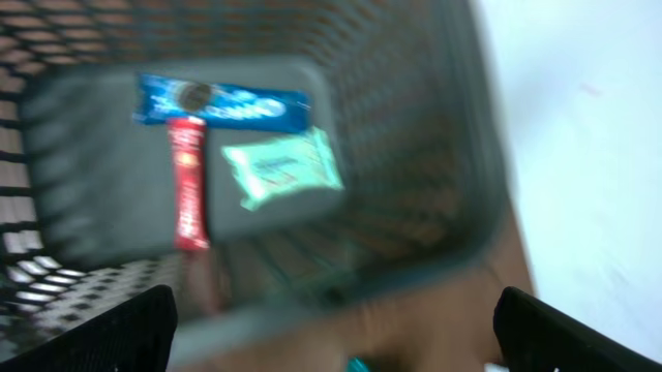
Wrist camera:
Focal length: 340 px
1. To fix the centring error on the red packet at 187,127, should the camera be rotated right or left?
left
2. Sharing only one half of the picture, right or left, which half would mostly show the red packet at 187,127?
left
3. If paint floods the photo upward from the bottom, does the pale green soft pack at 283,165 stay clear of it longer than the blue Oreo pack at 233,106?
no
